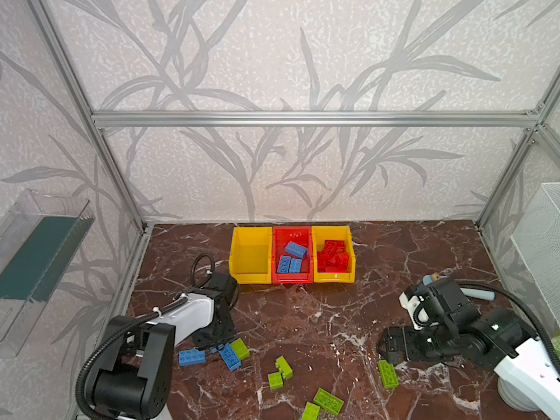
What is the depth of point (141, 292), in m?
1.055
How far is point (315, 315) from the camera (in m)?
1.005
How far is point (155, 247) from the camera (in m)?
1.168
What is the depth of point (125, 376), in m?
0.482
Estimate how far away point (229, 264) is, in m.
1.030
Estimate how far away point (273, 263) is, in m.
1.036
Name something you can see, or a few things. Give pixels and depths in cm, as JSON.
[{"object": "small green lego brick", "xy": [275, 380], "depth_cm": 87.4}, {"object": "green lego brick", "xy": [309, 416], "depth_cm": 81.7}, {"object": "green lego brick", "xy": [323, 398], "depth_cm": 84.1}, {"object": "green lego brick", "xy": [282, 365], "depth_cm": 88.7}]
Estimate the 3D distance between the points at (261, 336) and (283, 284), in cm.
17.5
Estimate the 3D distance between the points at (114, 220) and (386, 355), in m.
0.917
